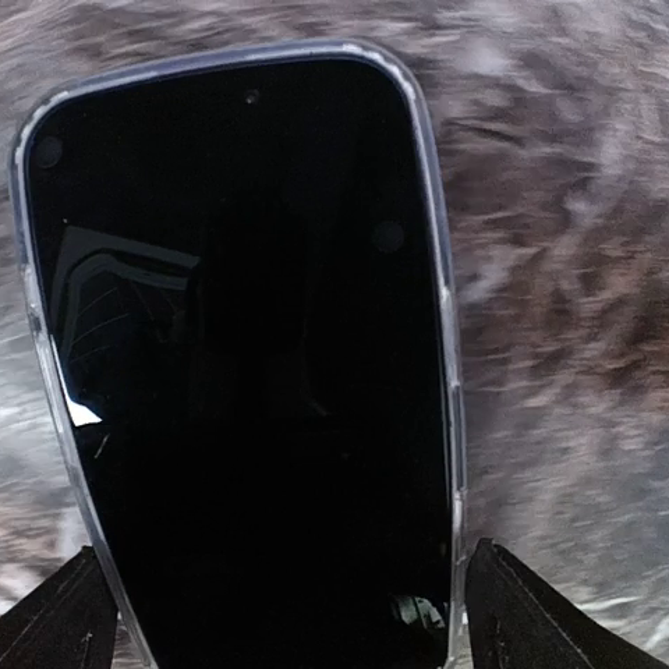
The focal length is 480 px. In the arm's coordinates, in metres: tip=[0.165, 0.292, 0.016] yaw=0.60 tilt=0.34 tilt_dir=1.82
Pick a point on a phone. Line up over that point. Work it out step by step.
Phone: at (230, 212)
Going straight down, the gripper lands at: (292, 578)
Error right in the picture ≈ -0.010 m
Error up in the picture ≈ 0.075 m
Picture right, in the arm's axes = (cos(yaw), sin(yaw)) = (cos(0.60), sin(0.60)) = (0.825, 0.565)
Picture up, in the arm's axes = (-sin(yaw), cos(yaw)) = (-0.565, 0.825)
Move = error right * picture right + error up * picture up = -0.010 * (0.825, 0.565) + 0.075 * (-0.565, 0.825) = (-0.051, 0.056) m
New position = tip + move = (0.165, 0.292) + (-0.051, 0.056) = (0.114, 0.348) m
Distance to move = sqrt((-0.051)^2 + 0.056^2) = 0.076 m
Lined up already (within 0.02 m)? 0.076 >= 0.02, so no
